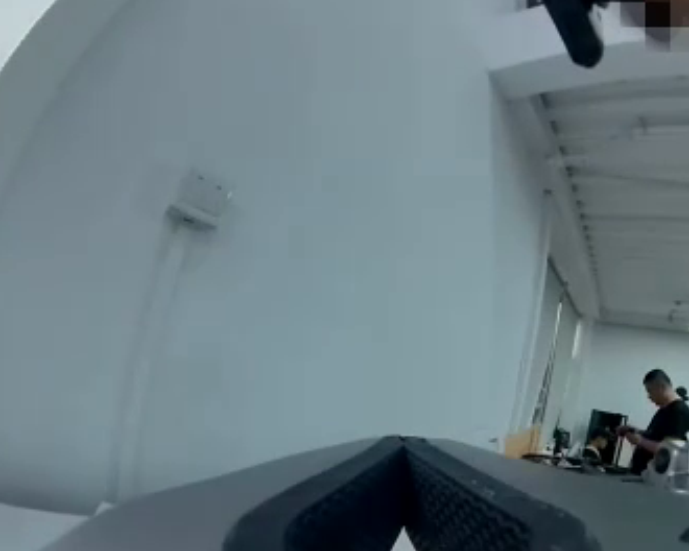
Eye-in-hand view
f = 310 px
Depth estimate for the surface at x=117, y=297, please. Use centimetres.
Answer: Maybe 45 cm.
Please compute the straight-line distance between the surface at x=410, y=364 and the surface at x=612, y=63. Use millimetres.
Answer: The distance is about 1495 mm.
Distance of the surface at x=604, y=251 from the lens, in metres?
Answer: Depth: 2.79 m.
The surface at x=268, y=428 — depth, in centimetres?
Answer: 62 cm, roughly.
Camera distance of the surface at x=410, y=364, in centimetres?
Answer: That's 94 cm.
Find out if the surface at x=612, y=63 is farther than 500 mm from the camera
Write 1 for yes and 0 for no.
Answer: 1
